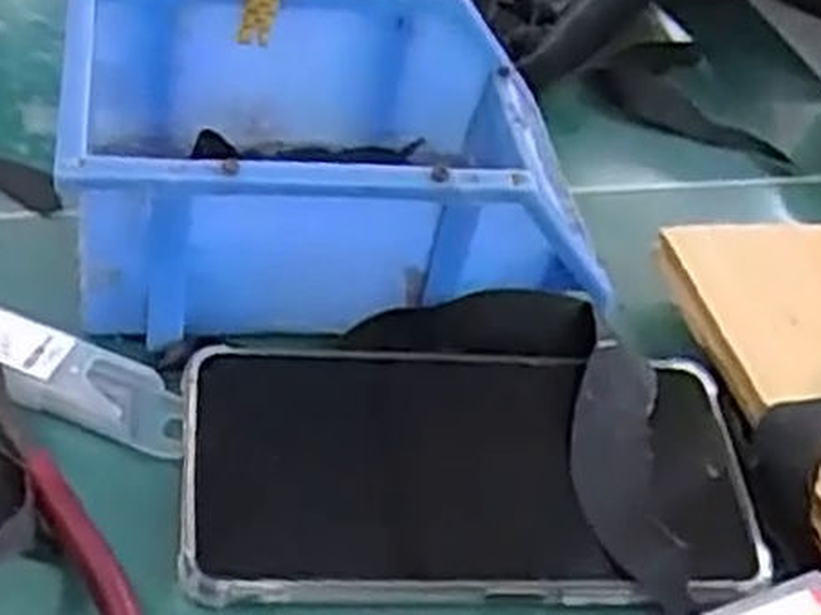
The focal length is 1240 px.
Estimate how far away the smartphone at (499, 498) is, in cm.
36.7
